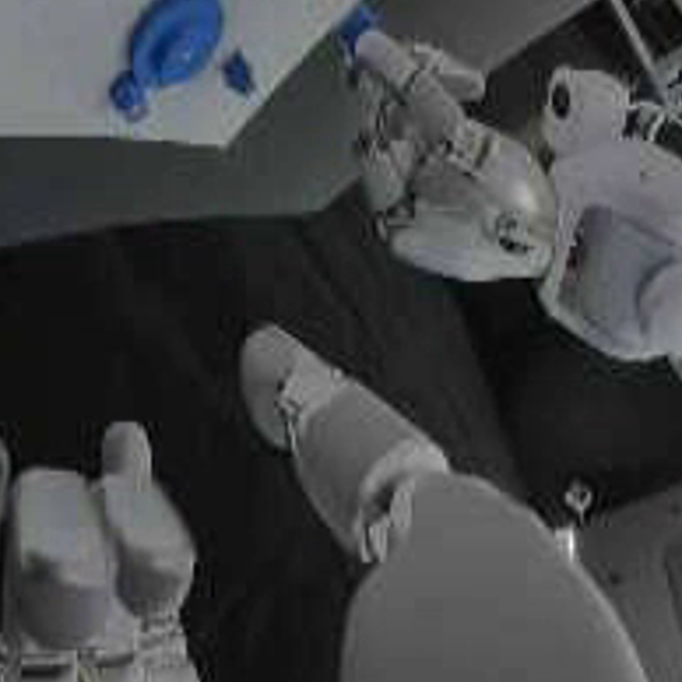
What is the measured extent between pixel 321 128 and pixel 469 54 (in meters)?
0.226

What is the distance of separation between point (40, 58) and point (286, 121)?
1.014 ft

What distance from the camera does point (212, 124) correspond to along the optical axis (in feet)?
1.299

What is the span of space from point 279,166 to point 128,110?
0.338 metres

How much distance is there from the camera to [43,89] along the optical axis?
224 mm

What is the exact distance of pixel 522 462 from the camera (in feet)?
10.791

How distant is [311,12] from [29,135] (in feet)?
0.684

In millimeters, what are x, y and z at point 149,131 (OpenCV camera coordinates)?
(-134, -133, 337)

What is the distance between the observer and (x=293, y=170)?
0.637 metres

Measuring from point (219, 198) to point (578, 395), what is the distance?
3.172 meters

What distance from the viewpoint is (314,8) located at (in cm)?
34.2

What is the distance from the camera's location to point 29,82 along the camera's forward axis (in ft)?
0.697

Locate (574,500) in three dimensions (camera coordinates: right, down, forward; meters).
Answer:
(1.712, 0.804, 3.206)

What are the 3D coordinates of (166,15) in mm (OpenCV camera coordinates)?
(-84, -147, 237)

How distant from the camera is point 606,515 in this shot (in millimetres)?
3178

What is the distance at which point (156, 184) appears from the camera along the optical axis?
1.375 ft

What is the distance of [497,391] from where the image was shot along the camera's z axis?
3.269m
